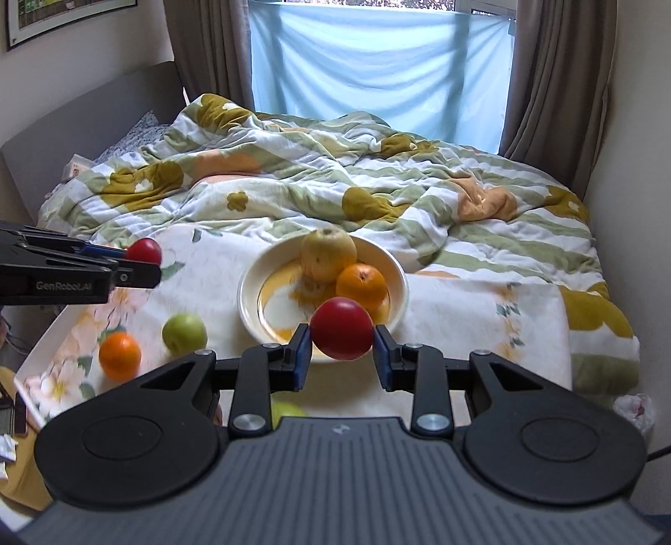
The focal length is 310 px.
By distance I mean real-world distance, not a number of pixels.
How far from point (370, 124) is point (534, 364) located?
109.9 centimetres

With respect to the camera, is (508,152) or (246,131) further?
(508,152)

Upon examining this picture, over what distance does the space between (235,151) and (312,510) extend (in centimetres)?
102.2

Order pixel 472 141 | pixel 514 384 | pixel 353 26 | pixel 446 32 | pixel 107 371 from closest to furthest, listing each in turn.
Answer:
pixel 514 384 → pixel 107 371 → pixel 446 32 → pixel 353 26 → pixel 472 141

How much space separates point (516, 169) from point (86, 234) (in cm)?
154.8

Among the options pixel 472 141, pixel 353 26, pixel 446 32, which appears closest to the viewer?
pixel 446 32

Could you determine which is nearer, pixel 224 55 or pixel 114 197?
pixel 114 197

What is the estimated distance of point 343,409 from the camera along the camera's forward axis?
0.911 ft

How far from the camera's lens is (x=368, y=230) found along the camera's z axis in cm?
69.2

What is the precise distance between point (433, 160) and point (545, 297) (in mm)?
764

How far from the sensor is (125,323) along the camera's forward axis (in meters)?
0.344

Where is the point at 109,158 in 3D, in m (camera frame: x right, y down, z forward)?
(-0.940, -0.405, 0.979)

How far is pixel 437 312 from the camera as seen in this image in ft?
1.188

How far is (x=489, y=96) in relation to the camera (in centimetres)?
118.3

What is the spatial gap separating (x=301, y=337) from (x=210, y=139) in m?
1.130

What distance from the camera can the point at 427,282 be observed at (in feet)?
1.355

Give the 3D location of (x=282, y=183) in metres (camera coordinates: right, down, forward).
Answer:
(-0.156, -0.203, 0.836)

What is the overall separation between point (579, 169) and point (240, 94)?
5.373 feet

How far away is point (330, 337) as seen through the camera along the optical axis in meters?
0.133

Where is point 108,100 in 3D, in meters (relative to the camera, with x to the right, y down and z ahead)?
(-1.045, -0.711, 0.993)

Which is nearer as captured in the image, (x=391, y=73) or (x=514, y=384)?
(x=514, y=384)

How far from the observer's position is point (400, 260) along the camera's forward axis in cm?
63.1

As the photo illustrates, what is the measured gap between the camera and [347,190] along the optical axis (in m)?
0.805
